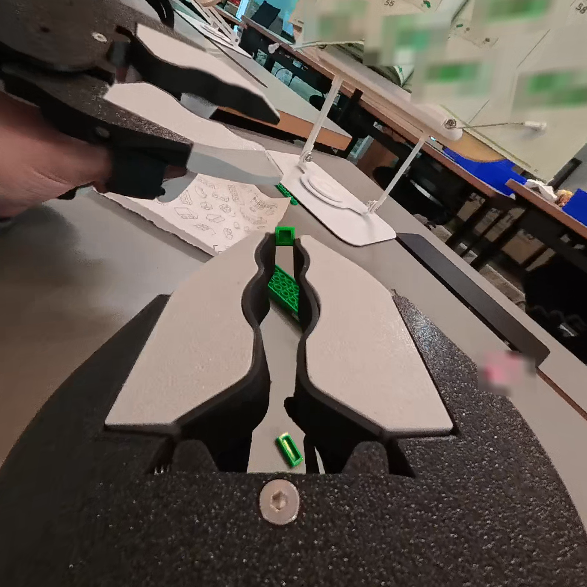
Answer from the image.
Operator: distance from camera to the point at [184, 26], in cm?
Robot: Estimated at 79.0 centimeters.
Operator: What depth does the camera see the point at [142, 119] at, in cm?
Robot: It's roughly 14.0 centimeters from the lens.
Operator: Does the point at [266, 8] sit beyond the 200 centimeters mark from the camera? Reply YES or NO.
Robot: YES
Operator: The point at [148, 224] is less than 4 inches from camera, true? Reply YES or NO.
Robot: NO
